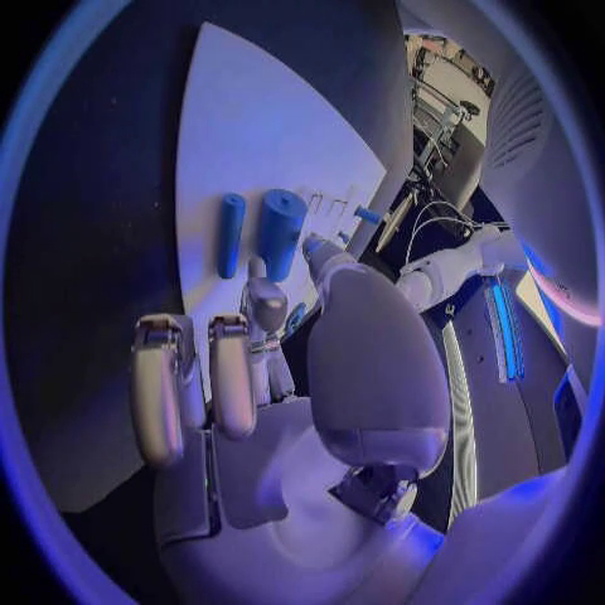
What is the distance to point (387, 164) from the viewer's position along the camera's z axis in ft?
0.926

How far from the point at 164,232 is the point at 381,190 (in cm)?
44.5

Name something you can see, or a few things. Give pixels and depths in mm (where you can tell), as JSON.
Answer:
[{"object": "thick blue cylinder", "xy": [281, 232]}, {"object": "thin blue peg", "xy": [231, 233], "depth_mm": 100}]

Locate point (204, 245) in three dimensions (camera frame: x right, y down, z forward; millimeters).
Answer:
(-66, -32, 106)

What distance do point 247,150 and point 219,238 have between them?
0.177 ft

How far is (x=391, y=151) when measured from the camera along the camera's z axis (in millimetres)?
257

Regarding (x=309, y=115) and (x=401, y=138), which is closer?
(x=309, y=115)

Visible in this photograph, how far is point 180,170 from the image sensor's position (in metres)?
0.065

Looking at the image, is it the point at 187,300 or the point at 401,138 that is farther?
the point at 401,138

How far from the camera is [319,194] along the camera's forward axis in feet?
0.552

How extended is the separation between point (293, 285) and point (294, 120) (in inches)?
7.95

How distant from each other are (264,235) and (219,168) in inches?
2.07

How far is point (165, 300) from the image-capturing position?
4.06 inches

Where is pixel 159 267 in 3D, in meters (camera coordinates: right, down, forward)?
(-0.090, -0.018, 0.086)

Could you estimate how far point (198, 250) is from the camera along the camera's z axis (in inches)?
4.11

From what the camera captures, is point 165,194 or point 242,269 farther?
point 242,269

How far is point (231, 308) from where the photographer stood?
17.4 cm

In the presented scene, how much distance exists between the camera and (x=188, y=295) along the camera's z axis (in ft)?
0.390
